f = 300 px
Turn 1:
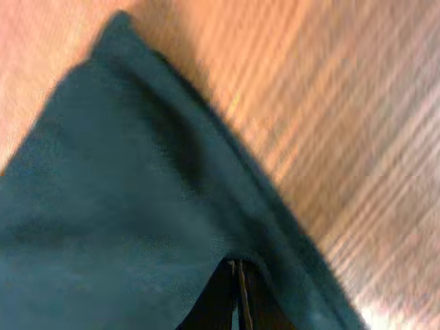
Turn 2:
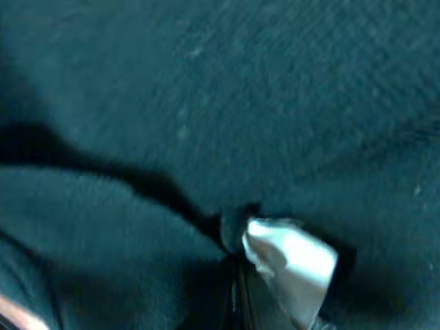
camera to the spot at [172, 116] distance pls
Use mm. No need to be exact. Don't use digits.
one hundred five millimetres
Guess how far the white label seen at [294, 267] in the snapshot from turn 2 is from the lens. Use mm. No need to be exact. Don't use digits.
ninety-six millimetres
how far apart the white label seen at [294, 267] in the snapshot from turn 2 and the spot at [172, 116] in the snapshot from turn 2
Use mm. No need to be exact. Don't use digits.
sixty-five millimetres
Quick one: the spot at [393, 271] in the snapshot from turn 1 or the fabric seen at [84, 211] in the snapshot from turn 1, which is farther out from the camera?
the fabric seen at [84, 211] in the snapshot from turn 1
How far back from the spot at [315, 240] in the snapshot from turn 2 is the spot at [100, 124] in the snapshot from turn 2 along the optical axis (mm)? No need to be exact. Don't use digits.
twenty-seven millimetres
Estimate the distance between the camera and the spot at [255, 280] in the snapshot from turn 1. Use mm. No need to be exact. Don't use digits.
seventy-four millimetres
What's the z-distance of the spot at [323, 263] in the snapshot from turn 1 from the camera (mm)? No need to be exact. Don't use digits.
ninety-three millimetres
